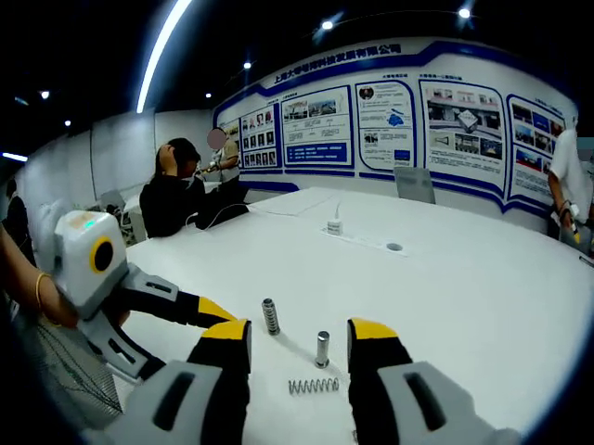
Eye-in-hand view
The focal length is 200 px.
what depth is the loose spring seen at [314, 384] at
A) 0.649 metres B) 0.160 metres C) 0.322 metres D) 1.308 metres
B)
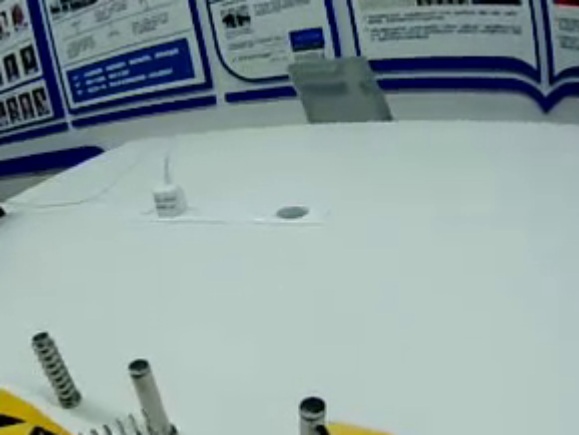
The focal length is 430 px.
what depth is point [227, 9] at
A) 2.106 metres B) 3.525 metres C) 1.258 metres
A)
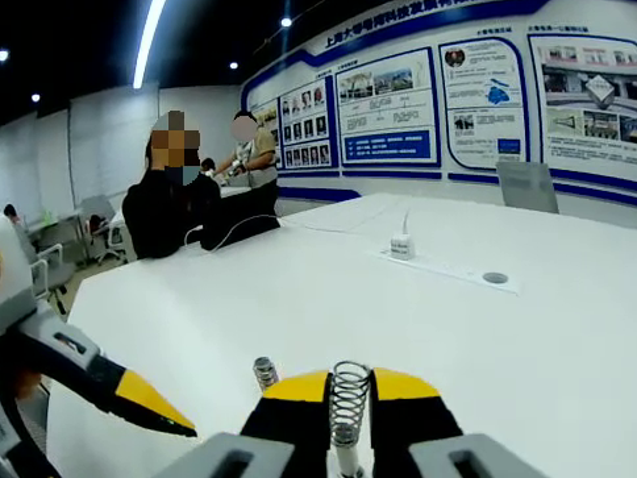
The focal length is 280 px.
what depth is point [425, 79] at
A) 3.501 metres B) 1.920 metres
B)
